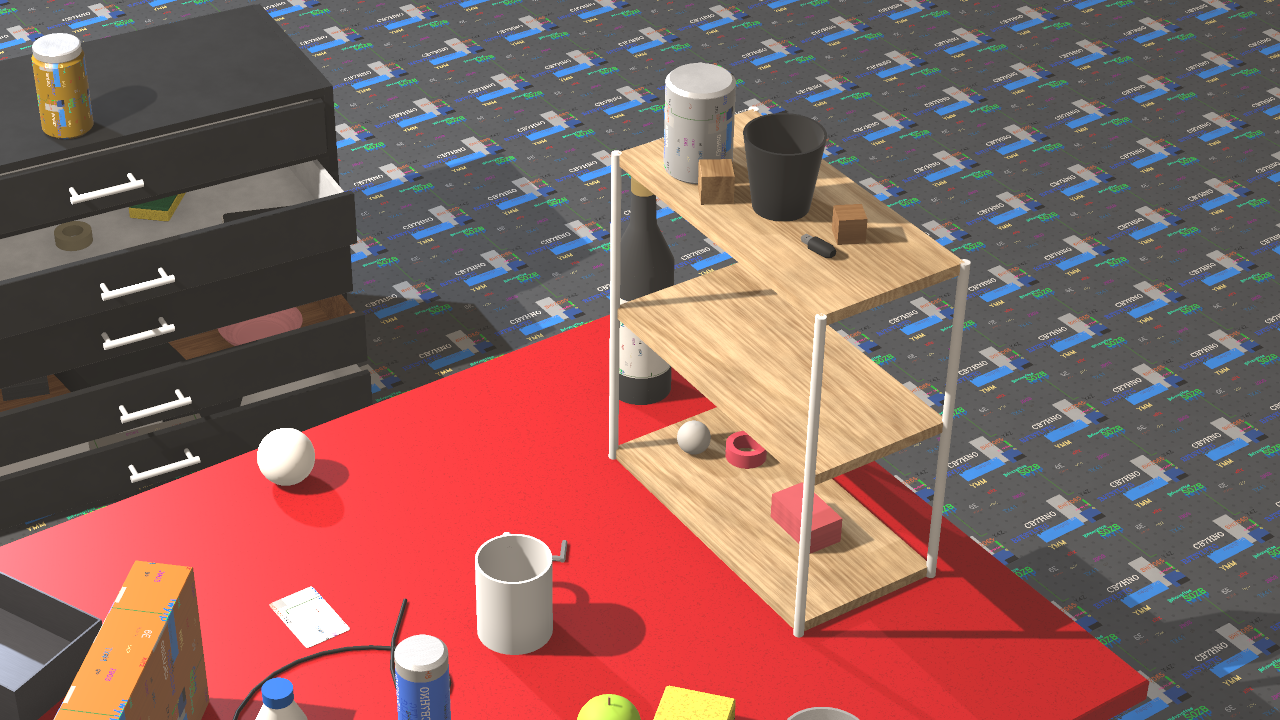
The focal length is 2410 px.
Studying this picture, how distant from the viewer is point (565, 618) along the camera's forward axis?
2623 mm

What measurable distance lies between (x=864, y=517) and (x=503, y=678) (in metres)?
0.476

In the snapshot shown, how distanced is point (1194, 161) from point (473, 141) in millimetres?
1384

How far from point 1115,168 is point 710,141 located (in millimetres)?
2228

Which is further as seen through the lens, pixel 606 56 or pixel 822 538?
pixel 606 56

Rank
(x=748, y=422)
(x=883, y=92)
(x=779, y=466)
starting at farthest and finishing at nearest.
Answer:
(x=883, y=92) → (x=779, y=466) → (x=748, y=422)

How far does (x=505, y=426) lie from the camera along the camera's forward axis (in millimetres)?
2903

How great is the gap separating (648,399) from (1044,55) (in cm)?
228.2

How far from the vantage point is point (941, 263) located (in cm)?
244.7

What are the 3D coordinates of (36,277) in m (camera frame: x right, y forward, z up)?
(-0.869, 3.474, 0.119)

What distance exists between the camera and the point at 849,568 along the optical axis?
2.677 meters

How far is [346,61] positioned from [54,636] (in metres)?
2.481

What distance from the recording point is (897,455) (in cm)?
385.8

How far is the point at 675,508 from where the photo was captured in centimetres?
276.3

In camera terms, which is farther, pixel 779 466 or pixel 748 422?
pixel 779 466

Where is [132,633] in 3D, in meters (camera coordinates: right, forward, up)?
(-0.489, 2.322, -0.263)

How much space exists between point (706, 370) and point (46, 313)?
4.225 feet

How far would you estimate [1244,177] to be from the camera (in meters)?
4.574

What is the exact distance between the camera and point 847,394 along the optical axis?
2.602 metres

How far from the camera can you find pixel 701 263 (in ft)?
14.125

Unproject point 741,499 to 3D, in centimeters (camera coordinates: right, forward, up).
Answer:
(11.7, 277.3, -16.0)

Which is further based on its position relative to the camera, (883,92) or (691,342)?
(883,92)

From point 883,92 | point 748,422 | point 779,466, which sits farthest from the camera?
point 883,92
